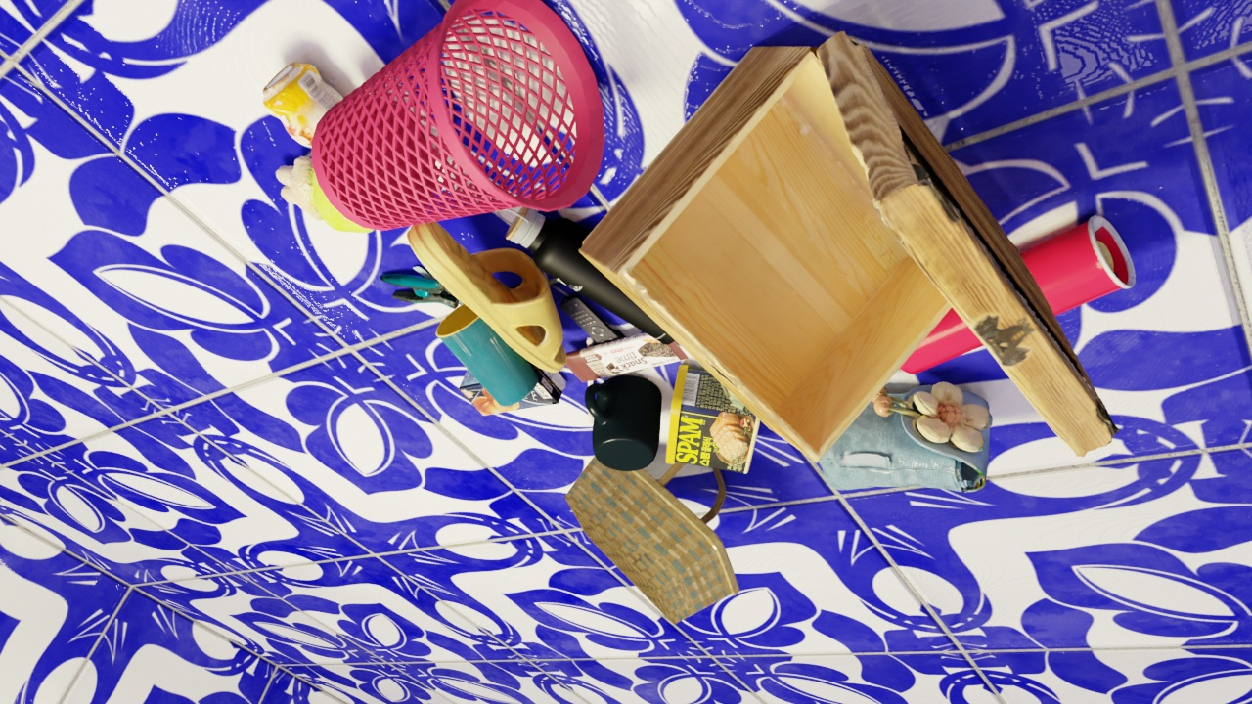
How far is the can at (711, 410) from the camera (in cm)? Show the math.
Opposite edges: (695, 362), (681, 463)
True span parallel to the image plane ≈ 12.7 cm
Apparent span = √((695 - 681)² + (463 - 362)²) = 102 px
Focal length ≈ 900 px
Distance = focal length · true span / apparent span = 900 · 12.7 / 102 = 112.1 cm
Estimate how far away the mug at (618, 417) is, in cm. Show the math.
Opposite edges: (622, 374), (622, 471)
True span parallel to the image plane ≈ 12.0 cm
Apparent span = 471 - 374 = 97 px
Distance = focal length · true span / apparent span = 900 · 12.0 / 97 = 111.3 cm
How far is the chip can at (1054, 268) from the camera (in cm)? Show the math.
Opposite edges: (901, 367), (1134, 272)
True span parallel to the image plane ≈ 23.8 cm
Apparent span = √((1134 - 901)² + (367 - 272)²) = 252 px
Distance = focal length · true span / apparent span = 900 · 23.8 / 252 = 85.0 cm
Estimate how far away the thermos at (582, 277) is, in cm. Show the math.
Opposite edges: (519, 209), (672, 343)
True span parallel to the image plane ≈ 21.6 cm
Apparent span = √((672 - 519)² + (343 - 209)²) = 203 px
Distance = focal length · true span / apparent span = 900 · 21.6 / 203 = 95.8 cm
